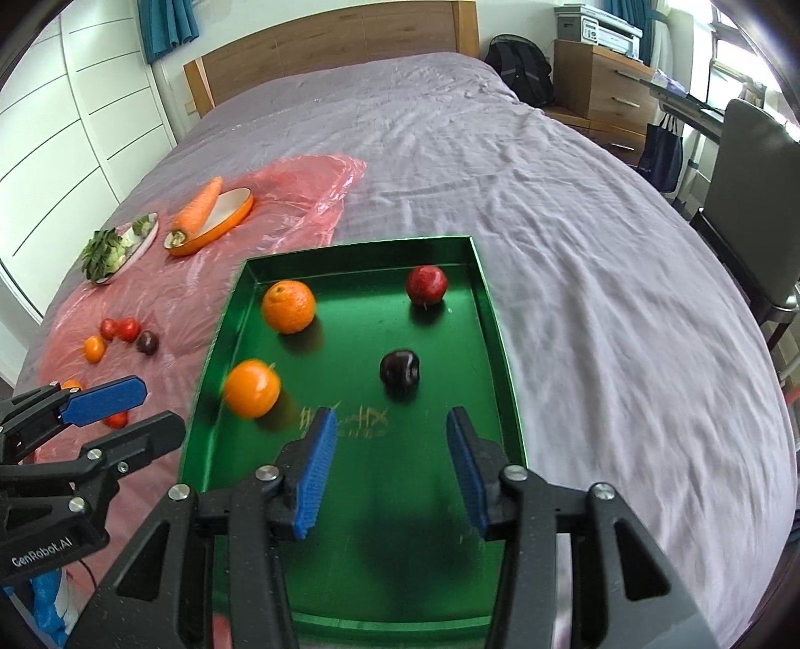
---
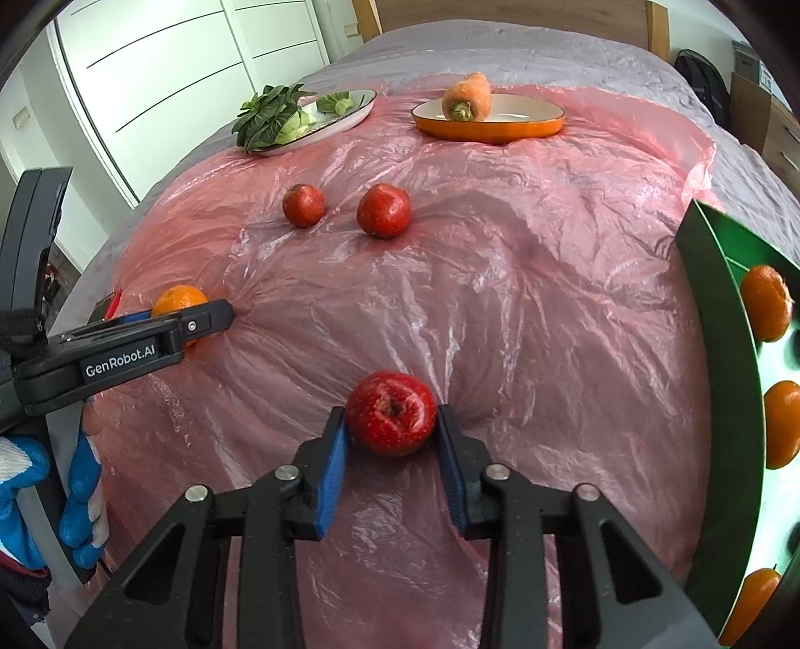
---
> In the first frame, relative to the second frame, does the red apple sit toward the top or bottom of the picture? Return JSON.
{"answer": "top"}
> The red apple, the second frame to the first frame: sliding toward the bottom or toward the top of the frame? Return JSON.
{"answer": "toward the top"}
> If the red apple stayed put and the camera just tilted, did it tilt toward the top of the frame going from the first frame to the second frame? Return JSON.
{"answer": "yes"}
